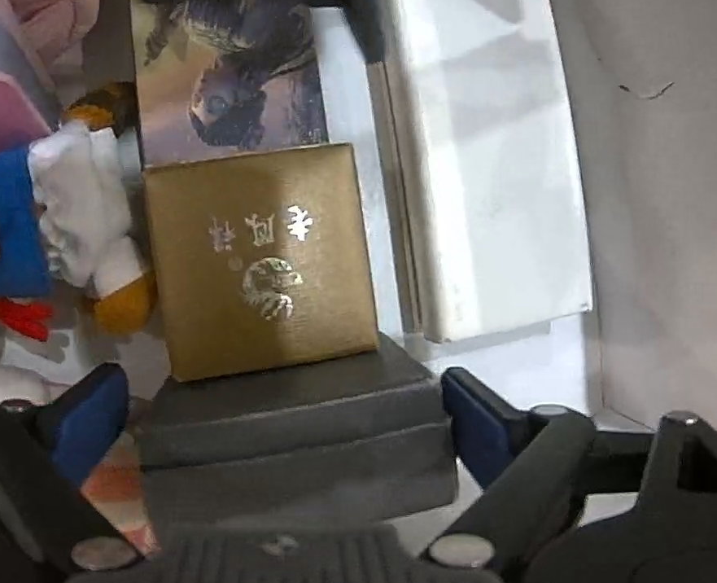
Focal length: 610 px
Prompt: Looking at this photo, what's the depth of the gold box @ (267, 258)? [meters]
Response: 0.169 meters

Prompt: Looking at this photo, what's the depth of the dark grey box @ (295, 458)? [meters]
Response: 0.121 meters

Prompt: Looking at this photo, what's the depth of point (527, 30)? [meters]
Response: 0.212 meters

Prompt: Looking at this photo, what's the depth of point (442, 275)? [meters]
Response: 0.213 meters

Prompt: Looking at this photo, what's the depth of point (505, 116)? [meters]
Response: 0.214 meters

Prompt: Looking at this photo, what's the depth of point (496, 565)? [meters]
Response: 0.060 meters

